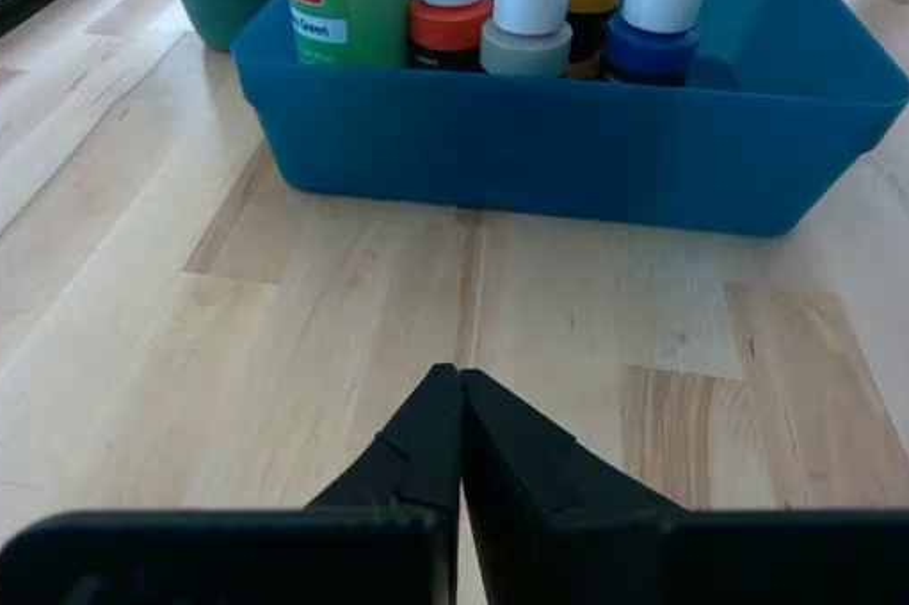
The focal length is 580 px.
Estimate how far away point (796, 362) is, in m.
0.205
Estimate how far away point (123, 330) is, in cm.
22.2
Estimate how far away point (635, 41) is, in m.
0.209
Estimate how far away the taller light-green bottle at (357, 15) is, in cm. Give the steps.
Real size ≈ 4.5 cm
Endpoints: (292, 15), (406, 15)
Size in the image = 406 - 292 = 114 px
Distance = focal length · real size / size in the image = 580 · 4.5 / 114 = 22.9 cm
